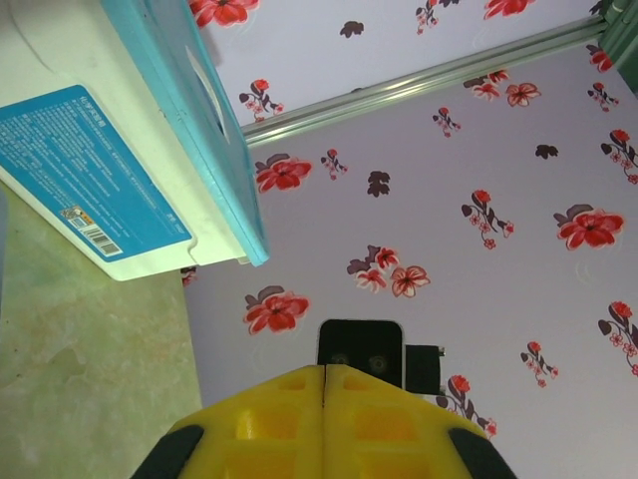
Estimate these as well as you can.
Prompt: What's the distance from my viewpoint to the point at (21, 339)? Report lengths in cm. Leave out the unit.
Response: 30.5

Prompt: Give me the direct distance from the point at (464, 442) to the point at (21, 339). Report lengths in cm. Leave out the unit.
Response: 35.8

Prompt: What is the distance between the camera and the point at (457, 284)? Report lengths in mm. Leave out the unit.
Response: 688

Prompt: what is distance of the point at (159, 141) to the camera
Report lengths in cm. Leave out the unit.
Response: 31.8

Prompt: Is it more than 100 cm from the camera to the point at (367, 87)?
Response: nope

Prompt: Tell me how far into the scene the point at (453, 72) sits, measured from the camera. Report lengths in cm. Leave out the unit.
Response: 80.6

